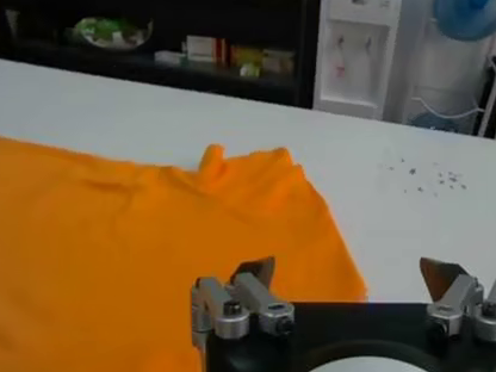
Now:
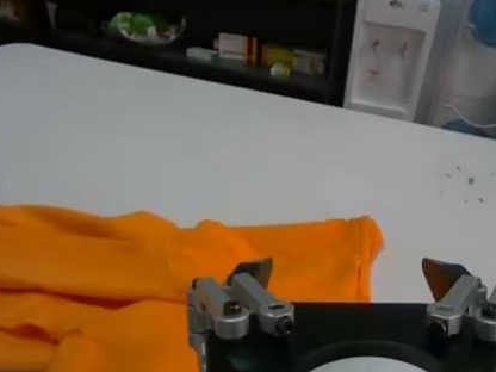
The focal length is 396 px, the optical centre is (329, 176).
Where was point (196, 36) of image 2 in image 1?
[163, 39]
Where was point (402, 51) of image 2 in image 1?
[367, 47]
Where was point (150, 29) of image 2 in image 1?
[116, 34]
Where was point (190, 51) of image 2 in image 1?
[158, 55]
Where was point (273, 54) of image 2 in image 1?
[242, 54]
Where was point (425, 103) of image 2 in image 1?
[394, 97]
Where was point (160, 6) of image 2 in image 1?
[125, 11]
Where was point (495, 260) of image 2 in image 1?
[428, 244]
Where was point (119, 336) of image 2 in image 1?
[61, 333]
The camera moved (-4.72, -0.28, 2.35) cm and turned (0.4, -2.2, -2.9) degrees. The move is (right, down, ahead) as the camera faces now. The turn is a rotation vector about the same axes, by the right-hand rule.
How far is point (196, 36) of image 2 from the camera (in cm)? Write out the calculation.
In image 1: (163, 39)
Lens distortion: small
With the camera's turn undone = (163, 39) rotated by (-0.4, 2.2, 2.9) degrees = (188, 36)
Parallax in x = 188 - 196 = -8 px, too small to triangulate
Depth ≈ 195.4 cm
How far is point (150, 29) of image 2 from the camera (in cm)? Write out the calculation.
In image 1: (116, 34)
Lens distortion: small
With the camera's turn undone = (116, 34) rotated by (-0.4, 2.2, 2.9) degrees = (143, 30)
Parallax in x = 143 - 150 = -7 px, too small to triangulate
Depth ≈ 174.3 cm
